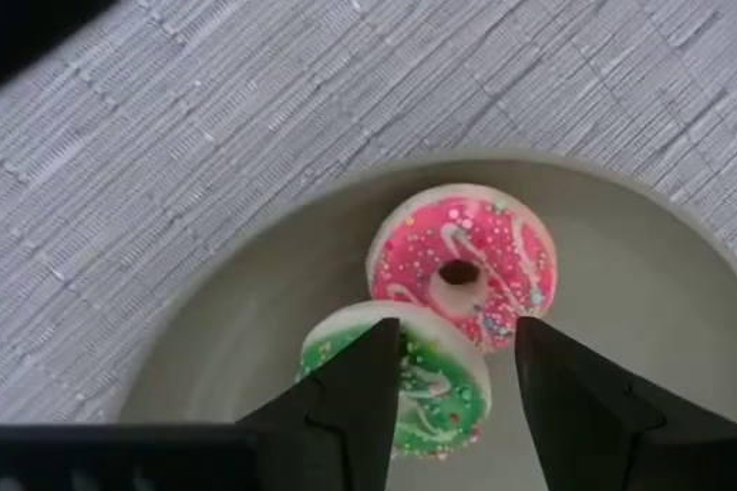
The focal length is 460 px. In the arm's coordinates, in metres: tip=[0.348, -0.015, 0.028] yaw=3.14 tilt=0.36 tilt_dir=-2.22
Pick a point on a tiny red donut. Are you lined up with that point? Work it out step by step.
Tiny red donut: pixel (458, 268)
Spot straight below the gripper: (463, 340)
Error right in the image ≈ 0.002 m
Error up in the image ≈ 0.017 m
Image right, in the arm's axes = (cos(yaw), sin(yaw)) = (cos(3.14), sin(3.14)) = (-1.000, 0.002)
Image up, in the arm's axes = (-sin(yaw), cos(yaw)) = (-0.002, -1.000)
Move = error right × image right + error up × image up = 0.002 × (-1.000, 0.002) + 0.017 × (-0.002, -1.000) = (-0.002, -0.017) m
Goal = tip + move = (0.348, -0.015) + (-0.002, -0.017) = (0.346, -0.032) m
Distance to move = √((-0.002)² + (-0.017)²) = 0.017 m
Lined up (within 0.02 m)? 0.017 < 0.02, so yes
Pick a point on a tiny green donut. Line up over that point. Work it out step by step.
Tiny green donut: pixel (424, 392)
Spot straight below the gripper: (463, 340)
Error right in the image ≈ -0.009 m
Error up in the image ≈ -0.012 m
Image right, in the arm's axes = (cos(yaw), sin(yaw)) = (cos(3.14), sin(3.14)) = (-1.000, 0.002)
Image up, in the arm's axes = (-sin(yaw), cos(yaw)) = (-0.002, -1.000)
Move = error right × image right + error up × image up = -0.009 × (-1.000, 0.002) + (-0.012) × (-0.002, -1.000) = (0.009, 0.012) m
Goal = tip + move = (0.348, -0.015) + (0.009, 0.012) = (0.357, -0.003) m
Distance to move = √(0.009² + 0.012²) = 0.015 m
Lined up already (within 0.02 m)? 0.015 < 0.02, so yes
